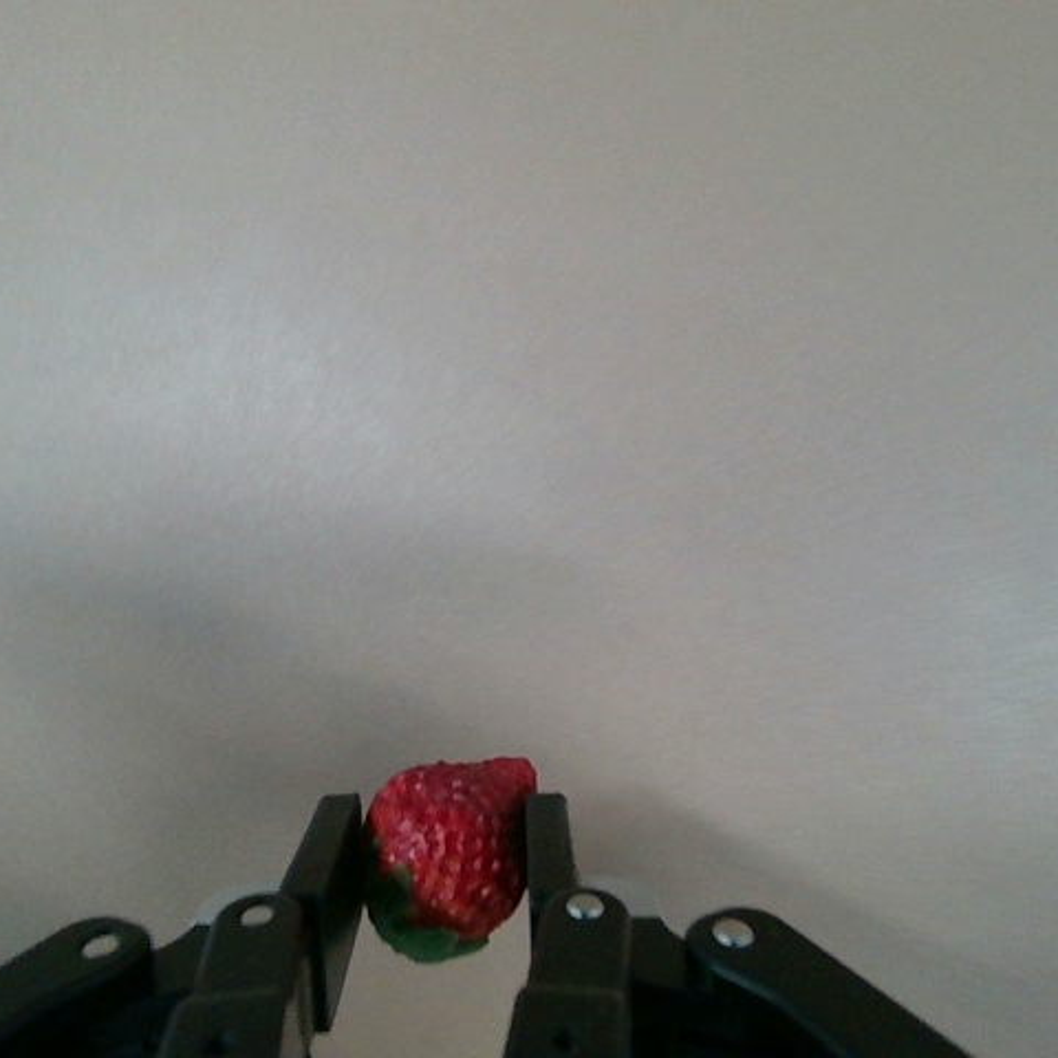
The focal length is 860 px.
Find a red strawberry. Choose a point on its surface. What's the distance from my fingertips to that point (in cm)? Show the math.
Where the fingertips would meet: pixel (443, 843), depth ≈ 16.4 cm
Red strawberry: pixel (446, 849), depth ≈ 14.1 cm
Forward = object depth − fingertip depth = 14.1 − 16.4 = -2.3 cm
Right of the fingertips ≈ 0.2 cm
Down from the fingertips ≈ -0.7 cm
Distance = √(forward² + right² + down²) = √((-2.3)² + 0.2² + (-0.7)²) = 2.4 cm
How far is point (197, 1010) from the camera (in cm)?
9.1
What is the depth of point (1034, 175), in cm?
20.5
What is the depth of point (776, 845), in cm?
20.5
